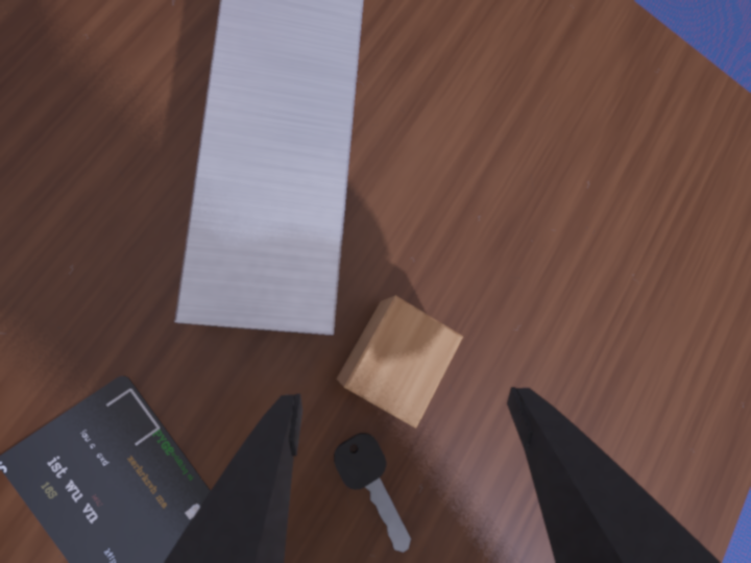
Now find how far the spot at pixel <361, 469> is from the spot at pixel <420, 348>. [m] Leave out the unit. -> 0.063
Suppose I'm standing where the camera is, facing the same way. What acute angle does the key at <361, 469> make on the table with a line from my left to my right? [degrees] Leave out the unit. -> 62
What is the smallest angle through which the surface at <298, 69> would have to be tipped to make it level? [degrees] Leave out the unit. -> 0
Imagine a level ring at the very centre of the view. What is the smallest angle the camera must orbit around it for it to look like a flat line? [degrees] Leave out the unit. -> 77
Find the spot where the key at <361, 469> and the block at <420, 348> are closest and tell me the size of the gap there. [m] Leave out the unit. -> 0.014
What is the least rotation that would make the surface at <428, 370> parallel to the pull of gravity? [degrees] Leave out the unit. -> 90
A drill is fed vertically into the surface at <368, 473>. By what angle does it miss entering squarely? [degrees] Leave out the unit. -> 0
